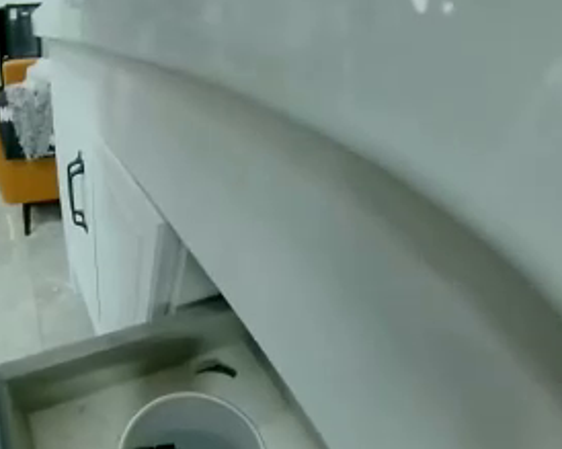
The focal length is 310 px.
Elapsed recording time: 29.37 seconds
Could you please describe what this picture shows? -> A close view along a pale, curved surface shows white cabinetry, an open drawer-like compartment holding a round pale object, and some furniture in the background.
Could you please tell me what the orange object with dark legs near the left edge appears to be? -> A chair or other seat
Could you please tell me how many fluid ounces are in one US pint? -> 16 US fluid ounces
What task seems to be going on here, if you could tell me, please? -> The exact task isn't clear, but it may involve putting something into the open compartment or taking something out.
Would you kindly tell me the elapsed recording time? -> The elapsed recording time is 29.37 seconds.
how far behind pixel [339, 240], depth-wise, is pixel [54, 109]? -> approx. 46.2 centimetres
